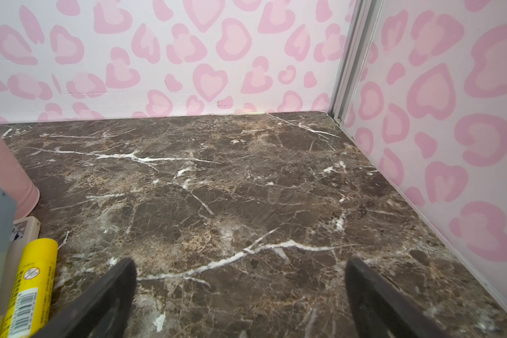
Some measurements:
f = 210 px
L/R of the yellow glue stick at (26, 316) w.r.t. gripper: Left
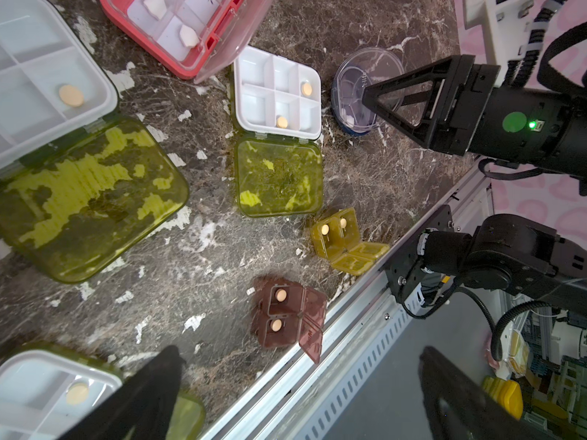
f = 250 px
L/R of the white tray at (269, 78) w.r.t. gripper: Left
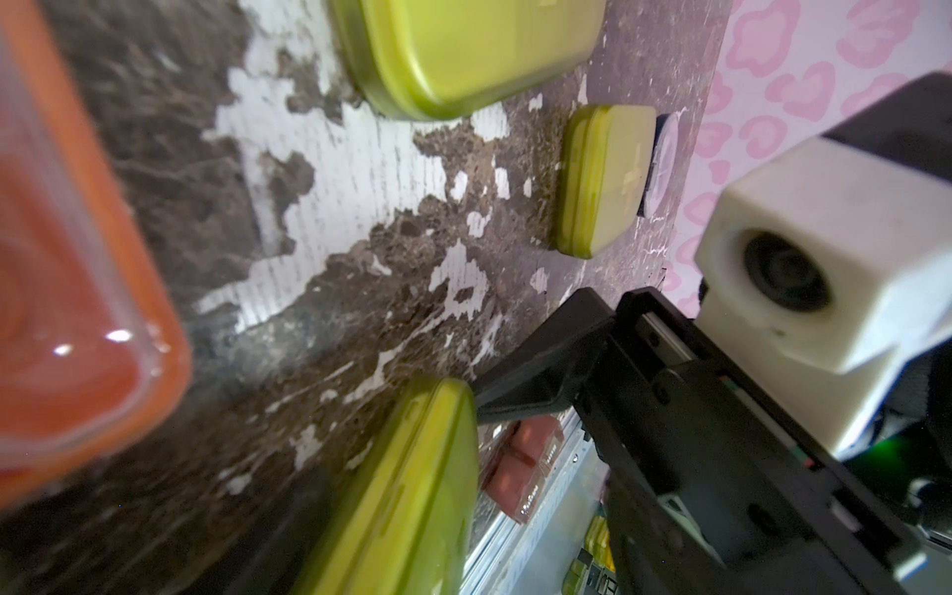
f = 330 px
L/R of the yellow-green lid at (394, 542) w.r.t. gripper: Left
